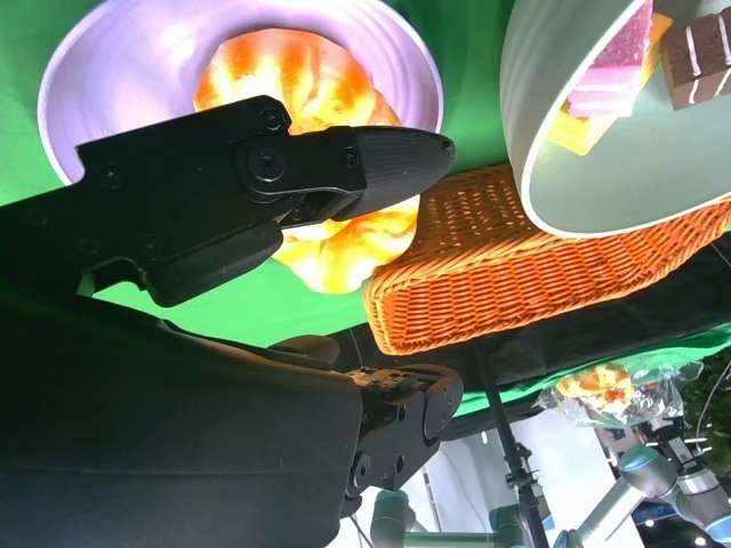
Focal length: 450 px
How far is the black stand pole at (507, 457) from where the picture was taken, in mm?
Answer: About 797 mm from the camera.
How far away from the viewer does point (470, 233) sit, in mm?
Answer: Close to 297 mm.
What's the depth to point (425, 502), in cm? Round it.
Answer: The depth is 184 cm.
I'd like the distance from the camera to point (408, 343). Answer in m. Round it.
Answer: Point (408, 343) sits about 0.43 m away.
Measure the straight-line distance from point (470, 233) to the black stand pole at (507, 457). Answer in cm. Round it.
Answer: Close to 64 cm.
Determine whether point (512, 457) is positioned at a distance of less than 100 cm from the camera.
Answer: yes
